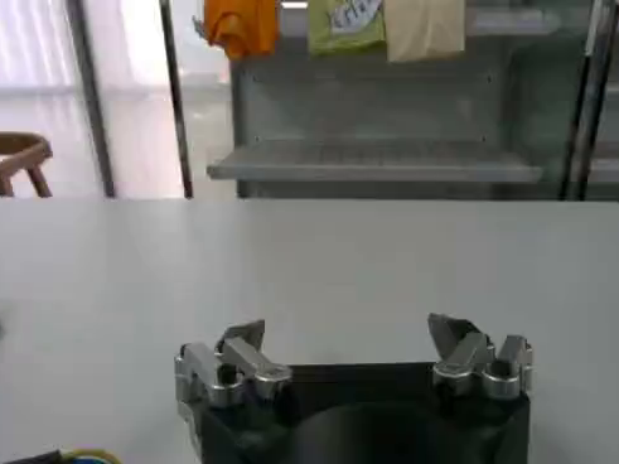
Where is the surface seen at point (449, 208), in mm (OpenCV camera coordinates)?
(193, -32, 562)

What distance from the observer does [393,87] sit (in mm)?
1396

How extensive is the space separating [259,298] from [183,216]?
0.850 ft

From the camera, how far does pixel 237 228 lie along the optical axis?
1.663ft

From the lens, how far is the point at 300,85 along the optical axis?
143.6cm

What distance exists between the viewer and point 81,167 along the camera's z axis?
1945mm

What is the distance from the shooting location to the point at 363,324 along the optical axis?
302mm

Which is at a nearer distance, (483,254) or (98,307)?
(98,307)

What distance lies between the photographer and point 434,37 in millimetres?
997

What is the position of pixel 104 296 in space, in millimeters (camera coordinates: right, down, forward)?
(-171, 54, 359)

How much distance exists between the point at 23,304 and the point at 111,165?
1718mm

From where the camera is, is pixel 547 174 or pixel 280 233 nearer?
pixel 280 233

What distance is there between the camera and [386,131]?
57.16 inches

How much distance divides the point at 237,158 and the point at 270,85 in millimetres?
358

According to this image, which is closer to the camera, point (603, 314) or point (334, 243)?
point (603, 314)

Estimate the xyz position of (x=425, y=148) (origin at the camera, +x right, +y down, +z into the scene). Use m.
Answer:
(0.374, -0.269, 1.323)

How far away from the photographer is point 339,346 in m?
0.280

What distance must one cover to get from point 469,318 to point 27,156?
1.654 meters

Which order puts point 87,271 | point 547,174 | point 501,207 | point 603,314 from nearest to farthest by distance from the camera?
point 603,314 < point 87,271 < point 501,207 < point 547,174

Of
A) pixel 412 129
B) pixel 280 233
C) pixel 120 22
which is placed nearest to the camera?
pixel 280 233

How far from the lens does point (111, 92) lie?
1799mm

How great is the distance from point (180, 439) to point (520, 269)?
319mm

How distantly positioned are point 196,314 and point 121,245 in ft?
0.628
